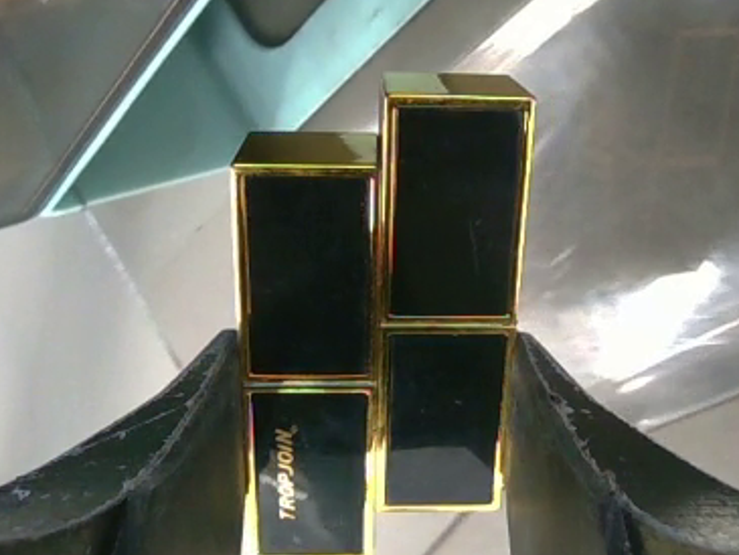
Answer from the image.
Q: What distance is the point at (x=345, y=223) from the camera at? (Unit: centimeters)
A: about 12.7 centimeters
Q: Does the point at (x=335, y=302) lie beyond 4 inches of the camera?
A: yes
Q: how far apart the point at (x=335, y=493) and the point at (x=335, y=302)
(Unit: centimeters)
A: about 3.4 centimeters
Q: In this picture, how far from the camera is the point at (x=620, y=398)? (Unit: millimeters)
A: about 205 millimeters
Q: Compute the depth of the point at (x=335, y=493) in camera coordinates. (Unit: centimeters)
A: about 13.8 centimeters
